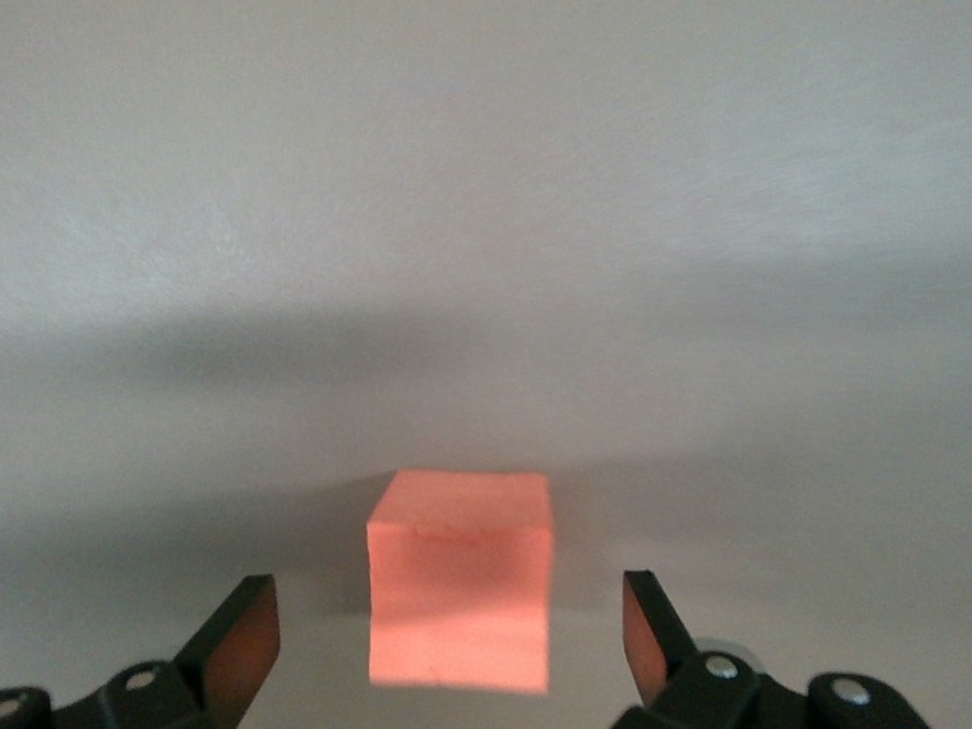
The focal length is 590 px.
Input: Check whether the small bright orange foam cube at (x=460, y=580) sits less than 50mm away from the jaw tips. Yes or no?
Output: yes
